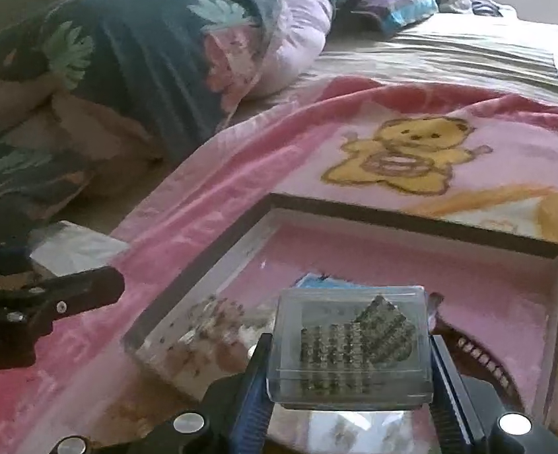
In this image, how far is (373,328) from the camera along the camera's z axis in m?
0.101

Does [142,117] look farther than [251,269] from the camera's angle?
Yes

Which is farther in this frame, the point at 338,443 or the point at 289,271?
the point at 289,271

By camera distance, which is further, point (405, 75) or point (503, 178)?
point (405, 75)

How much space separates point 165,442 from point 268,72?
2.410 ft

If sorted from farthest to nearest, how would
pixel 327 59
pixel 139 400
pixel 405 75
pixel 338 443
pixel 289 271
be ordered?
1. pixel 327 59
2. pixel 405 75
3. pixel 289 271
4. pixel 139 400
5. pixel 338 443

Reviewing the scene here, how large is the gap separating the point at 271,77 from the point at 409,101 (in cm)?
27.5

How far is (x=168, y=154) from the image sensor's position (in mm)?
556

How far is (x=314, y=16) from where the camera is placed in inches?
37.33

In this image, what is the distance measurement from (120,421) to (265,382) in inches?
9.65

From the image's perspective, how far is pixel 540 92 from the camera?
632 millimetres

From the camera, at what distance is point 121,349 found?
13.64 inches

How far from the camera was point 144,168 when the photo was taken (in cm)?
67.6

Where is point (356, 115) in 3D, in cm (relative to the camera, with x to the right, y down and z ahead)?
(12.2, -18.2, 63.2)

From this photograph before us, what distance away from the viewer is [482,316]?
10.99 inches

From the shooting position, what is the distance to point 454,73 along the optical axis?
0.777m

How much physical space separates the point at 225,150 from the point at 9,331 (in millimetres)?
491

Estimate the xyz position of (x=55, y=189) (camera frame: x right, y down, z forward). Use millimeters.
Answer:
(-319, -55, 511)

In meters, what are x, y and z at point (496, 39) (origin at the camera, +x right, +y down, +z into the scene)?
(0.616, -0.568, 0.981)

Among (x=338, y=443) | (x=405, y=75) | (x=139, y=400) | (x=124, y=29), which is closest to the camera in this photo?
(x=338, y=443)

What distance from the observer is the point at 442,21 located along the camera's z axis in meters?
1.265
